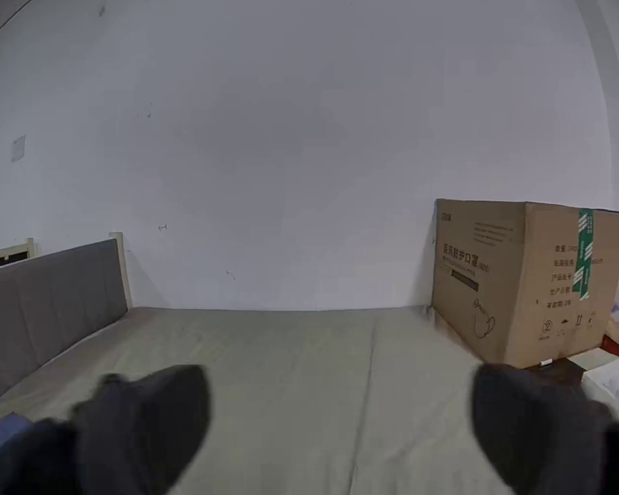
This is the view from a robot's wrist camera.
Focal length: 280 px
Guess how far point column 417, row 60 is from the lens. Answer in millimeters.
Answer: 1004
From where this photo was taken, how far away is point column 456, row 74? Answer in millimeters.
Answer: 1002
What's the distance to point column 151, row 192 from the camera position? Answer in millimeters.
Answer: 1168
